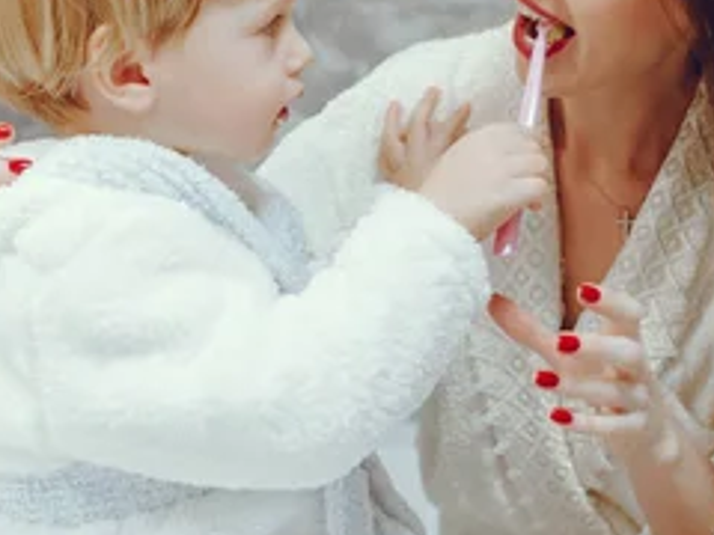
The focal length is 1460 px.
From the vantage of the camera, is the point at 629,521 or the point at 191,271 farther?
the point at 629,521

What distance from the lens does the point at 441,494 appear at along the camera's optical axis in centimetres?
127

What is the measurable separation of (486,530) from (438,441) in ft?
0.31

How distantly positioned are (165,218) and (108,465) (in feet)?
0.44

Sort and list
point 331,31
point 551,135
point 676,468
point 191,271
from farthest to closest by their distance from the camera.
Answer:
point 331,31 > point 551,135 > point 676,468 > point 191,271

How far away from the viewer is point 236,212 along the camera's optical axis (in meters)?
0.85

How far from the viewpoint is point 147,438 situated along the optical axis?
74cm

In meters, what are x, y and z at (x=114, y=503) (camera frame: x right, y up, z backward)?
(-0.13, -0.13, -0.81)

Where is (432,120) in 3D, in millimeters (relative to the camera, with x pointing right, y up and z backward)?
(56, 108, -1066)

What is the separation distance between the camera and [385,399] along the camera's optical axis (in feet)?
2.49

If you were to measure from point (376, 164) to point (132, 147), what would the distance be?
36cm

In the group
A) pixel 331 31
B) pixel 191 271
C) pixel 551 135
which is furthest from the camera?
pixel 331 31

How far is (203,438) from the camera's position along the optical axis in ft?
2.42

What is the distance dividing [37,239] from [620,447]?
1.50ft

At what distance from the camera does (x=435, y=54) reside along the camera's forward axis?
125cm

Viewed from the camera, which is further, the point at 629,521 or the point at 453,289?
the point at 629,521

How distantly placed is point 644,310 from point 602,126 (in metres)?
0.17

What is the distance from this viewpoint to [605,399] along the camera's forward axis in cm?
96

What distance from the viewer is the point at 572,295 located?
1.20m

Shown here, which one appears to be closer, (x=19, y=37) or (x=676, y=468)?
(x=19, y=37)

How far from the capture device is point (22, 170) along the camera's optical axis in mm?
852

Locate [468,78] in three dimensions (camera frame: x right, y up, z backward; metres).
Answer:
(0.09, 0.16, -1.20)

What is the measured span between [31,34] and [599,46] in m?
0.40
